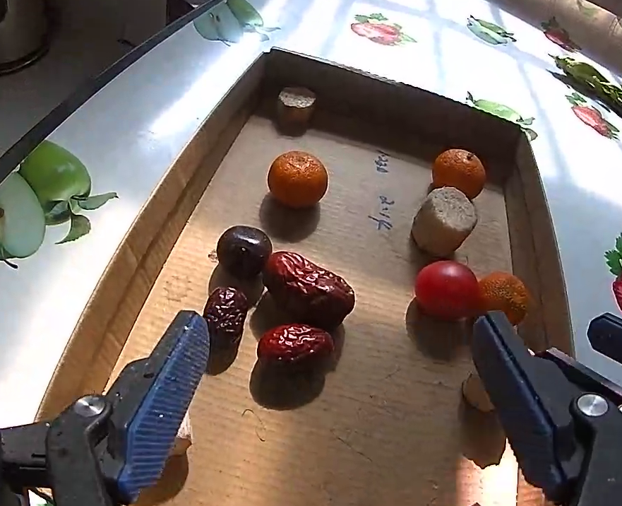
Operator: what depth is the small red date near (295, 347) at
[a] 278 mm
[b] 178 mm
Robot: [b]
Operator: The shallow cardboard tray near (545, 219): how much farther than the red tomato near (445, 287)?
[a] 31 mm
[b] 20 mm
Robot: [a]
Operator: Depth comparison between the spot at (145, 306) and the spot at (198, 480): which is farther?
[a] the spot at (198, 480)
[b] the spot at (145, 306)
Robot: [b]
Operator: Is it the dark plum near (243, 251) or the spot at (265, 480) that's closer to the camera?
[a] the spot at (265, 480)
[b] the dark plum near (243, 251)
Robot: [a]
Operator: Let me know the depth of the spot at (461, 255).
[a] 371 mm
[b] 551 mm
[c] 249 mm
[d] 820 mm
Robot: [c]
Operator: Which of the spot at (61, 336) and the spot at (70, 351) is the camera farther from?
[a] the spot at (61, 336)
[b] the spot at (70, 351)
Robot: [a]
